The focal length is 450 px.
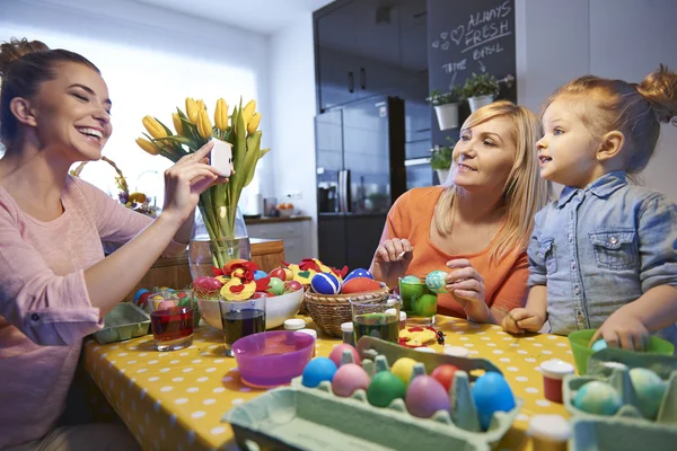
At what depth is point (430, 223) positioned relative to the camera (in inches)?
62.2

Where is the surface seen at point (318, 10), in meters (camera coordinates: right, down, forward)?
(-0.20, -2.20, 4.65)

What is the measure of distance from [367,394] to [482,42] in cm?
281

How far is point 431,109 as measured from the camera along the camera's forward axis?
3.32 meters

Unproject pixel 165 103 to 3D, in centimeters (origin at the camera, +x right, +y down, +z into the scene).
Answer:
(-172, -121, 450)

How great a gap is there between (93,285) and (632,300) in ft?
3.59

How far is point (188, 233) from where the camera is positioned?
4.83 feet

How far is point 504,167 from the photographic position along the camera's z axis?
4.64 feet

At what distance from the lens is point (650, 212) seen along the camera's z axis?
0.93m

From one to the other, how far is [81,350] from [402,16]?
3.74m

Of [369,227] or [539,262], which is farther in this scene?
[369,227]

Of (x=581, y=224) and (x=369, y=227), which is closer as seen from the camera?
(x=581, y=224)

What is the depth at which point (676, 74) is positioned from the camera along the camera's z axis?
1026 millimetres

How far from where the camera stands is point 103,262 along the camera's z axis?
90cm

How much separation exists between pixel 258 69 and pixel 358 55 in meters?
1.40

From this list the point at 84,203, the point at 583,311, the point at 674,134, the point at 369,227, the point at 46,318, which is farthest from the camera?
the point at 369,227

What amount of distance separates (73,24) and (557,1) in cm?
385

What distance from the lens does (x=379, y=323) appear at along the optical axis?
0.85 metres

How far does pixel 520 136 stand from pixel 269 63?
175 inches

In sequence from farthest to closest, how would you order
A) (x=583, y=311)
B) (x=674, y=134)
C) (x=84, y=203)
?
(x=674, y=134) → (x=84, y=203) → (x=583, y=311)

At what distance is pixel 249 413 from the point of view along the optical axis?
587 millimetres

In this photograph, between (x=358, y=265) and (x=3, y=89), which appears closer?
(x=3, y=89)

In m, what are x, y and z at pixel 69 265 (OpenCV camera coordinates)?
(-0.64, 0.10, 1.08)
